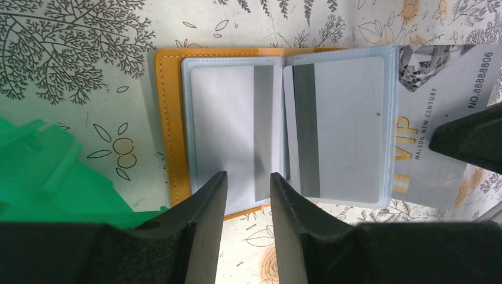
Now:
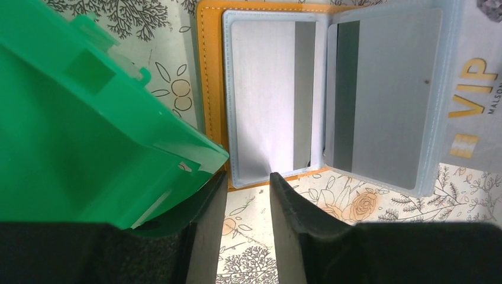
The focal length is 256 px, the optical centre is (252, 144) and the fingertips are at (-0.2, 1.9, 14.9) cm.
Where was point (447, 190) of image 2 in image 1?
[400, 208]
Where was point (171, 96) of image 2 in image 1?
[113, 155]
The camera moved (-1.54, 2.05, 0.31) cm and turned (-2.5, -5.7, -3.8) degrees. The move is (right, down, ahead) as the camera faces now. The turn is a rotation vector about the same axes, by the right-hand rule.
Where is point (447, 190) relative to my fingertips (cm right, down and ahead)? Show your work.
In image 1: (400, 208)
Lens distortion: small
Corrected for the turn = (400, 208) rotated by (2.5, 5.7, 3.8) degrees = (430, 211)
Disparity in y = 211 - 190 = 21 px
Pixels from centre = 211 - 144 = 67 px
Depth = (focal length * move down - pixels from centre * move ahead) / disparity = (256 * 2.05 - 67 * 0.31) / 21 = (524.8 - 20.77) / 21 = 504.03 / 21 = 24.0 cm
Right of the camera: about 18.7 cm
Down from the camera: about 4.3 cm
Offset = (right, down, depth) - fingertips = (18.7, 4.3, 24.0) - (-0.2, 1.9, 14.9) = (18.9, 2.4, 9.1) cm
Between the fingers? no
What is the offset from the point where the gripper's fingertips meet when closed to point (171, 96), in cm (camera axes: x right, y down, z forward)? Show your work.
In image 1: (113, 155)
Lens distortion: small
Corrected for the turn = (113, 155) rotated by (2.5, 5.7, 3.8) degrees = (144, 136)
Disparity in y = 136 - 96 = 40 px
Pixels from centre = 136 - 144 = -8 px
Depth = (focal length * move down - pixels from centre * move ahead) / disparity = (256 * 2.05 - (-8) * 0.31) / 40 = (524.8 - (-2.48)) / 40 = 527.28 / 40 = 13.2 cm
Right of the camera = (x - centre x) * depth / focal length = (171 - 252) * 13.2 / 256 = -4.2 cm
Down from the camera = (y - centre y) * depth / focal length = (96 - 144) * 13.2 / 256 = -2.5 cm
Offset = (right, down, depth) - fingertips = (-4.2, -2.5, 13.2) - (-0.2, 1.9, 14.9) = (-4.0, -4.4, -1.7) cm
Between the fingers? no
